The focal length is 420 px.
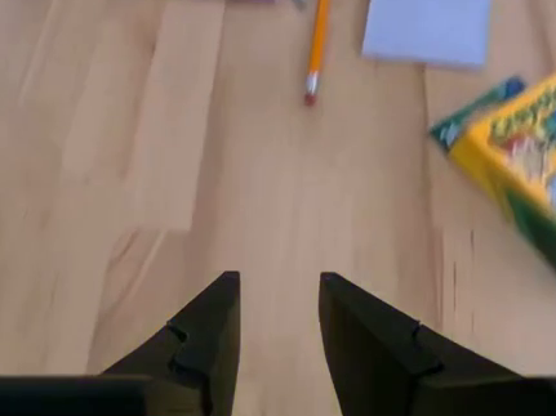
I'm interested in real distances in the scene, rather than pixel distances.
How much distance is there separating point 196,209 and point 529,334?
190 mm

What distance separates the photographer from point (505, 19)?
0.974 feet

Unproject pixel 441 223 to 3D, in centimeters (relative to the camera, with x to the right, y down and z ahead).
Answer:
(9.2, 0.9, 24.4)

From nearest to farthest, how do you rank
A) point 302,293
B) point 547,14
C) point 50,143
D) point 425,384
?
point 425,384, point 302,293, point 50,143, point 547,14

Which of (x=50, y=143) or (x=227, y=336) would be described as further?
(x=50, y=143)

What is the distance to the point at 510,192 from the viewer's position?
23.1 cm

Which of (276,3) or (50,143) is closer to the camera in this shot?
(50,143)

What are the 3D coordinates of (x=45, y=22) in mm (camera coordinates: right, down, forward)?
(-178, -143, 308)

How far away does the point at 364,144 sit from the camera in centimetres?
26.4

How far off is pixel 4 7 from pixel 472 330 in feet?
1.31

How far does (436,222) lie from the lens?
0.24 meters

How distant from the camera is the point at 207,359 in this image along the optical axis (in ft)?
0.20

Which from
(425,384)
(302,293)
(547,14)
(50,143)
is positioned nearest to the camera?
(425,384)

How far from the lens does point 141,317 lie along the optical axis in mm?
226

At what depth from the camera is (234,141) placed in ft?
0.87

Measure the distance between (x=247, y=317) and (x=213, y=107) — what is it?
0.454 feet

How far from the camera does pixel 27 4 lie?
1.036ft

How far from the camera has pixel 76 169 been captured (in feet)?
0.85

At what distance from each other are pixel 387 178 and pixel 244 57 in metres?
0.13

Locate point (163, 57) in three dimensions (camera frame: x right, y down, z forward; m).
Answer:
(-0.082, -0.107, 0.292)

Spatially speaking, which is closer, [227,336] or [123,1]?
[227,336]

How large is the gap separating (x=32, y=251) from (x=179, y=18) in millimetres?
194

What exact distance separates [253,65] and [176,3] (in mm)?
85
